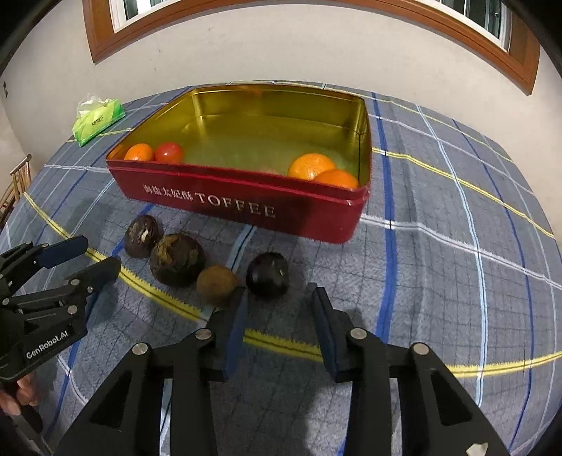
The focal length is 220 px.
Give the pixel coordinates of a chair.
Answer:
(14, 186)

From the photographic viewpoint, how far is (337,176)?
12.6 cm

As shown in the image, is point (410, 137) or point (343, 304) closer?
point (343, 304)

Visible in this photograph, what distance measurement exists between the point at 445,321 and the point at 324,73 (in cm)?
58.2

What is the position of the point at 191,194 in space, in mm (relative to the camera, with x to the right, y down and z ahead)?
(-65, -32, 148)

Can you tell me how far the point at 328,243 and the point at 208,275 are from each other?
0.082 metres

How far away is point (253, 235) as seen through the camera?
0.154m

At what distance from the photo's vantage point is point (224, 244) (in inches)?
5.88

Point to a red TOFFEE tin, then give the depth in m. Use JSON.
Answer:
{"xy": [246, 203], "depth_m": 0.140}

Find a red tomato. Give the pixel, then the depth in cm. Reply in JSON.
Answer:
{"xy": [169, 152], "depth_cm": 18.5}

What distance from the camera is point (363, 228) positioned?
0.156 m

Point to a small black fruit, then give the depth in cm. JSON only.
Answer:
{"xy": [268, 274], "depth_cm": 11.7}

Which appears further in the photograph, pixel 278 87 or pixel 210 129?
pixel 210 129

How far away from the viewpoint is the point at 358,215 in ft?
0.415

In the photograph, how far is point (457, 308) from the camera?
4.47 inches

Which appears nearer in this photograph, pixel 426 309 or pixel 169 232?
pixel 426 309

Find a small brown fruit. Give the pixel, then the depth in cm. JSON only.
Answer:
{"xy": [217, 285], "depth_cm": 11.4}

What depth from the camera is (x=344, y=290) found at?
12.9 centimetres

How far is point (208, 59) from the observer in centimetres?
43.8

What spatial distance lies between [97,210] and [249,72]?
20.83 inches

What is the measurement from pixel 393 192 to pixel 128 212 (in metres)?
0.255

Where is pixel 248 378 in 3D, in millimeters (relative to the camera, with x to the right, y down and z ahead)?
(-17, 78, 100)
